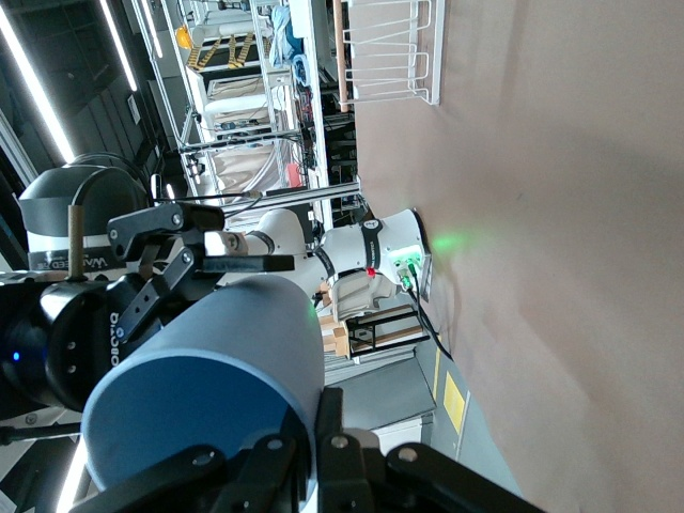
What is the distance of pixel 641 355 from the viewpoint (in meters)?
0.433

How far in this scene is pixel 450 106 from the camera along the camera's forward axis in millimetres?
781

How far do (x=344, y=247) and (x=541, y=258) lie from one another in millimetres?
550

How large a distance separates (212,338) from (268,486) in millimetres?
53

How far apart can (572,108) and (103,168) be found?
1.594ft

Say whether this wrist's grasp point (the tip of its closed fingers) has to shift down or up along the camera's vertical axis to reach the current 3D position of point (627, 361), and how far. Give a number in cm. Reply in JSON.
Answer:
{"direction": "down", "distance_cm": 5.5}

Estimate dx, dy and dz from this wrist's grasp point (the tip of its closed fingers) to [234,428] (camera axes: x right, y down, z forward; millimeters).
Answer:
(-40, 19, 28)

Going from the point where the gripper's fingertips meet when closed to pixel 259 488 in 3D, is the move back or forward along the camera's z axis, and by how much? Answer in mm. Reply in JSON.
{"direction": "back", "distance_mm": 73}

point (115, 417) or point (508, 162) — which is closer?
point (115, 417)

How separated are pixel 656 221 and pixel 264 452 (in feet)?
1.406

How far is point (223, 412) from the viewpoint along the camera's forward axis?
194 millimetres

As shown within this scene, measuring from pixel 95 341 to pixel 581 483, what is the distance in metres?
0.647

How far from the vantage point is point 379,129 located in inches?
51.67

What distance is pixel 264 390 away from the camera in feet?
0.679

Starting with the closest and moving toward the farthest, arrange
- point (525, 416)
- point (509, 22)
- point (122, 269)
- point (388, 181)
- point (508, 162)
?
point (122, 269), point (509, 22), point (508, 162), point (525, 416), point (388, 181)

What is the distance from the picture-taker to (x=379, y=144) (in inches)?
53.07

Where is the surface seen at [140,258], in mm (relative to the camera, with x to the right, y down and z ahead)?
(-118, 0, 237)

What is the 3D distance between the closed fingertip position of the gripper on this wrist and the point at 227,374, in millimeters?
61

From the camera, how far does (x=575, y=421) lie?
1.868 feet

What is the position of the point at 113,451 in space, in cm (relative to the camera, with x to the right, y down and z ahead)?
(-8.3, 7.0, 14.7)

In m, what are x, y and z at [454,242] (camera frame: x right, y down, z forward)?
(0.235, -0.034, 0.884)

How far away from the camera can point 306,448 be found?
0.428ft

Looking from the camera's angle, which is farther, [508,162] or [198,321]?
[508,162]

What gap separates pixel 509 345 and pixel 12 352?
2.258 ft

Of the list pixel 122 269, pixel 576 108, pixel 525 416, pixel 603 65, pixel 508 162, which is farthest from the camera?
pixel 525 416

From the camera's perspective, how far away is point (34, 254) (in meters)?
0.317

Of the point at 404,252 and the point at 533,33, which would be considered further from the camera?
the point at 404,252
